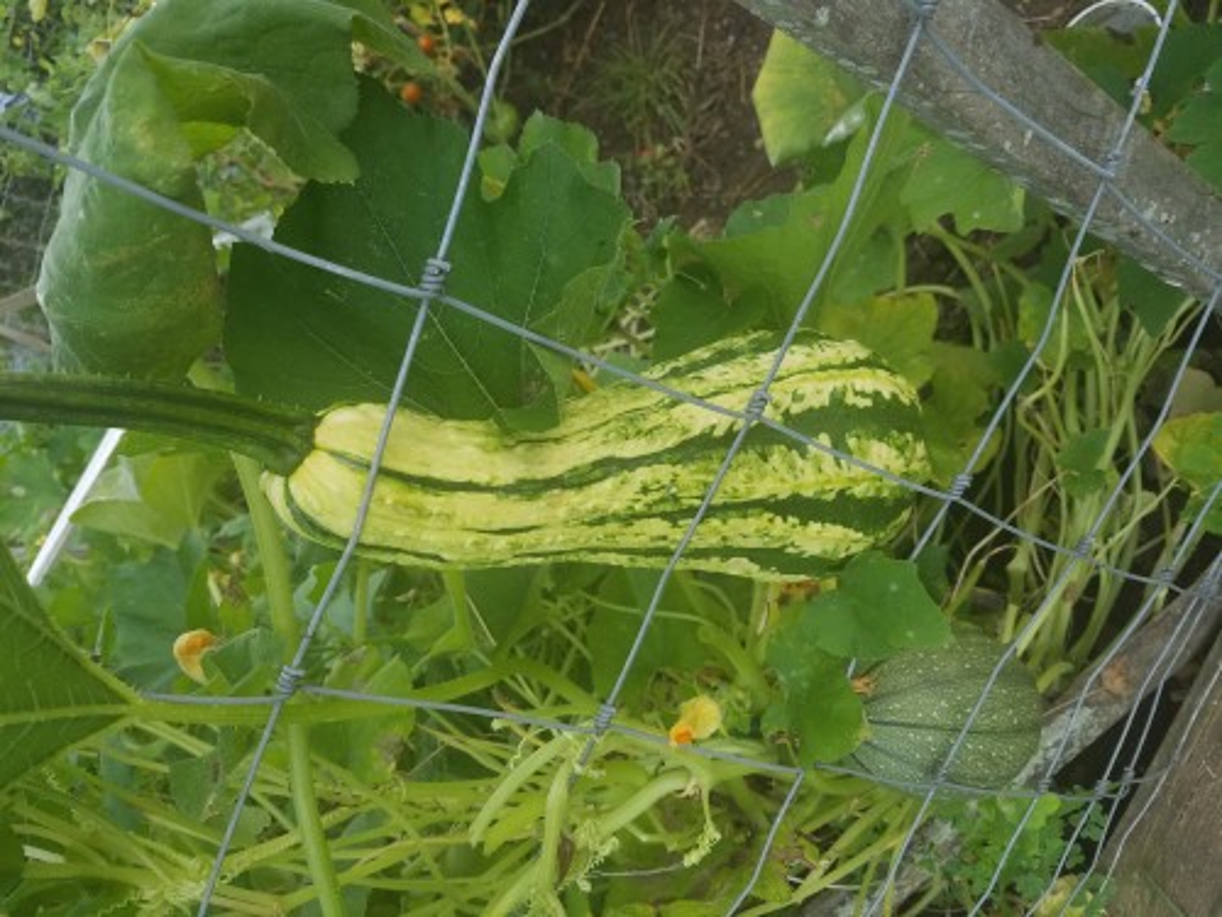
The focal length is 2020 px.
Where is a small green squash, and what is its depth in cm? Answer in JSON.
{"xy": [942, 715], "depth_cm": 103.1}
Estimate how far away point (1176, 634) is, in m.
1.134
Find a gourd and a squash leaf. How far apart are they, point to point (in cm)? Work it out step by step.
Gourd: at (636, 470), depth ≈ 88.7 cm
Squash leaf: at (397, 243), depth ≈ 89.1 cm
Difference across the image ≈ 14.6 cm
Depth difference = 89.1 − 88.7 = 0.4 cm
Distance = √(difference across the image² + depth difference²) = √(14.6² + 0.4²) = 14.6 cm
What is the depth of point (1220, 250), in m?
1.028
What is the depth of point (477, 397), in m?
0.927
